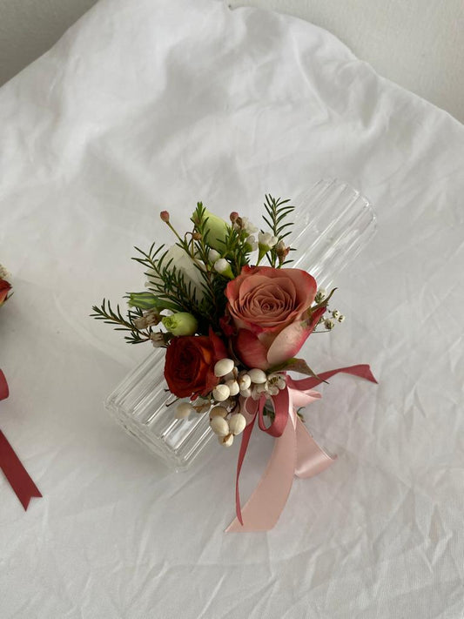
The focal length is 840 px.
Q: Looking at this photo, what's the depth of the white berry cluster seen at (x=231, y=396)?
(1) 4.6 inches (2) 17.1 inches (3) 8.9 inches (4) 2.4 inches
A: (2) 17.1 inches
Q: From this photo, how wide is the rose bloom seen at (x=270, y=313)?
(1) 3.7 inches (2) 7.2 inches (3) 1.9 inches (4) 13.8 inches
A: (3) 1.9 inches
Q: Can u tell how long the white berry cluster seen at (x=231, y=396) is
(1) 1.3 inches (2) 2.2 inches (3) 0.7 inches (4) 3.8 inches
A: (2) 2.2 inches
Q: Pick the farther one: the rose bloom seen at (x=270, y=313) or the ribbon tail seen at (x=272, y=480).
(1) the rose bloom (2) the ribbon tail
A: (2) the ribbon tail
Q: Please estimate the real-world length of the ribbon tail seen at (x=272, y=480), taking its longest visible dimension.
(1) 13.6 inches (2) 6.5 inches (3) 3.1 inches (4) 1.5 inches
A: (3) 3.1 inches
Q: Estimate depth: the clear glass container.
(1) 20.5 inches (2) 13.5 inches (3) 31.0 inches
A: (1) 20.5 inches
